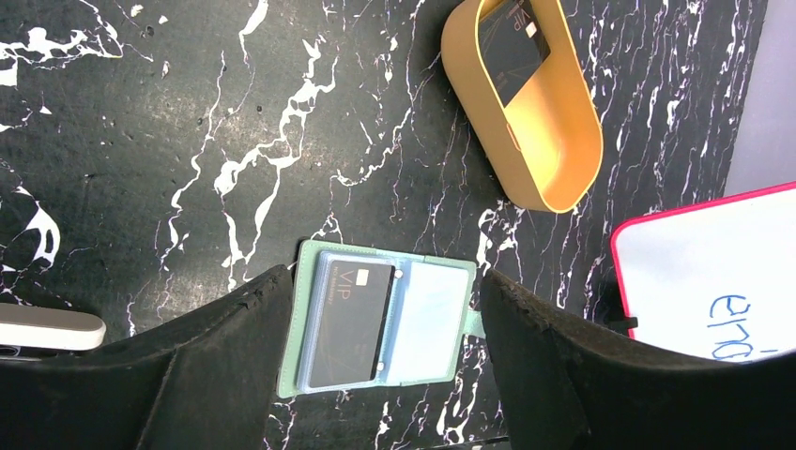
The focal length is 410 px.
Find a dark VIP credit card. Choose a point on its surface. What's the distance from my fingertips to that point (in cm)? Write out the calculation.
Where the fingertips would meet: pixel (384, 277), depth ~ 14.9 cm
Dark VIP credit card: pixel (358, 290), depth ~ 27.5 cm
Forward = object depth - fingertip depth = 27.5 - 14.9 = 12.6 cm
Right of the fingertips ~ -2.0 cm
Down from the fingertips ~ 2.4 cm
Total distance = sqrt(forward**2 + right**2 + down**2) = sqrt(12.6**2 + (-2.0)**2 + 2.4**2) = 13.0 cm
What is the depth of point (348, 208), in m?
0.28
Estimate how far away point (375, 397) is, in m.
0.31
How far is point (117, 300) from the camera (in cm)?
21.0
